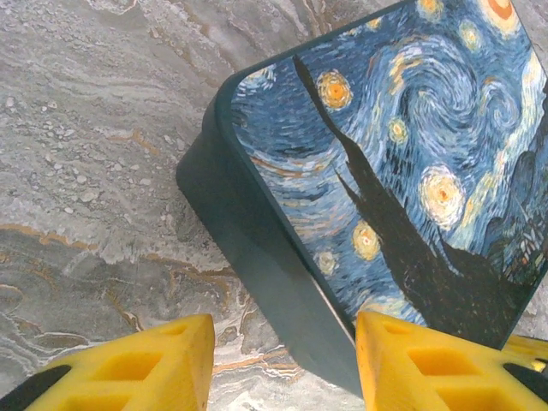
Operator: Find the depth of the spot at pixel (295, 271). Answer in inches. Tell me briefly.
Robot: The spot at pixel (295, 271) sits about 3.8 inches away.
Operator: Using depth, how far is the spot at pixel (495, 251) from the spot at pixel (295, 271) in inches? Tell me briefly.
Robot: They're about 3.4 inches apart.
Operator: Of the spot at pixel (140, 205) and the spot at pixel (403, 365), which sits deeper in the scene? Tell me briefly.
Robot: That would be the spot at pixel (140, 205).
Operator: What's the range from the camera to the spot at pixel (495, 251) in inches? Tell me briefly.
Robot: Somewhere near 5.1 inches.
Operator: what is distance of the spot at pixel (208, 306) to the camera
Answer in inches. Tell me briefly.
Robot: Roughly 6.0 inches from the viewpoint.
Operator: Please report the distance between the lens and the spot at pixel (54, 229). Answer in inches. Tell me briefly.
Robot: The spot at pixel (54, 229) sits about 5.1 inches away.
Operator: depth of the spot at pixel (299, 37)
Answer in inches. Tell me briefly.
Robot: Roughly 7.8 inches from the viewpoint.
